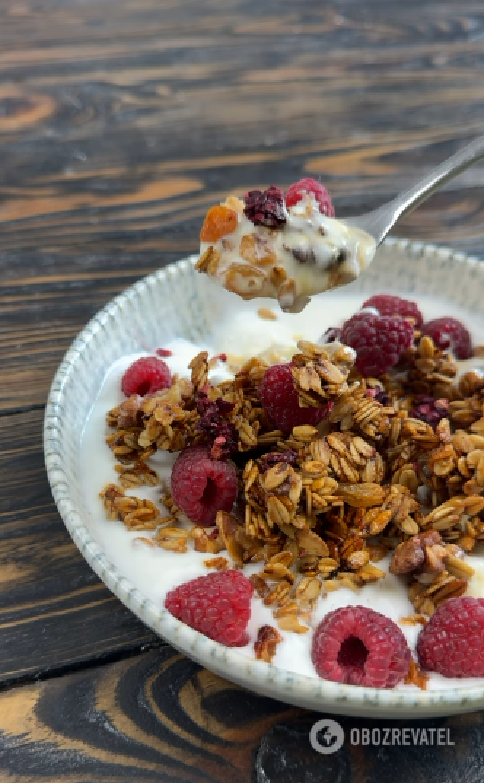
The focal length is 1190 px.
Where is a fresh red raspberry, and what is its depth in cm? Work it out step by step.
Location: (360, 649)
Edges: (315, 636), (408, 662)
Size in pixels = √((408 - 315)² + (662 - 636)²) = 97 px
Physical size ≈ 2.1 cm
Distance from the camera = focal length · physical size / size in pixels = 1190 · 2.1 / 97 = 25.8 cm
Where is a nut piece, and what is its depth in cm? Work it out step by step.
Location: (419, 554)
Edges: (389, 566), (443, 547)
Size in pixels = √((443 - 389)² + (566 - 547)²) = 57 px
Physical size ≈ 1.3 cm
Distance from the camera = focal length · physical size / size in pixels = 1190 · 1.3 / 57 = 27.1 cm
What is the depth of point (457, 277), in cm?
35.7
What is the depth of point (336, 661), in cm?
25.7
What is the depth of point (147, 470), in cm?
30.0
